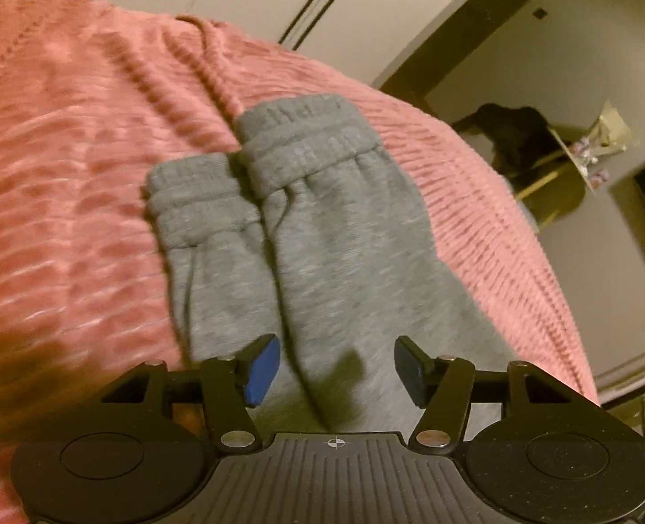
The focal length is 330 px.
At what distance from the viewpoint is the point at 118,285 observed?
14.8 cm

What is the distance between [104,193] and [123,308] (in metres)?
0.070

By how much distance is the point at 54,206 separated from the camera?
0.138 m

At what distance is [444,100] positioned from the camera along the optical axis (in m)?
2.363

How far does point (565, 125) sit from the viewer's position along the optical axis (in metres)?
1.600

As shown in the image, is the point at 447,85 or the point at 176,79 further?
the point at 447,85

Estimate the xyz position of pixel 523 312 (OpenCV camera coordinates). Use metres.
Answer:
(0.280, 0.070, 0.403)

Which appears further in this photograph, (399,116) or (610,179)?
(610,179)

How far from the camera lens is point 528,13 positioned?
167.6 centimetres

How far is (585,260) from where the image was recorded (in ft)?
5.064

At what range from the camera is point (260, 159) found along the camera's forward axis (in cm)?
17.8

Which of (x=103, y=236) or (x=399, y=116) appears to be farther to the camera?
(x=399, y=116)

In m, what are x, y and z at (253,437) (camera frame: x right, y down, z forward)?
(-0.015, 0.037, 0.063)

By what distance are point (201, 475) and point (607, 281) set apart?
2.181m

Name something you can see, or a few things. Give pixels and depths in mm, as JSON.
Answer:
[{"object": "doorway", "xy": [556, 103], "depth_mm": 1634}, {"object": "pink ribbed bedspread", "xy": [77, 157], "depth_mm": 156}]

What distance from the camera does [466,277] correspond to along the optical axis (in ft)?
1.143

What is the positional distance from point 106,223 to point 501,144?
1.994m

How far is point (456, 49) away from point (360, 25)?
168.8 centimetres
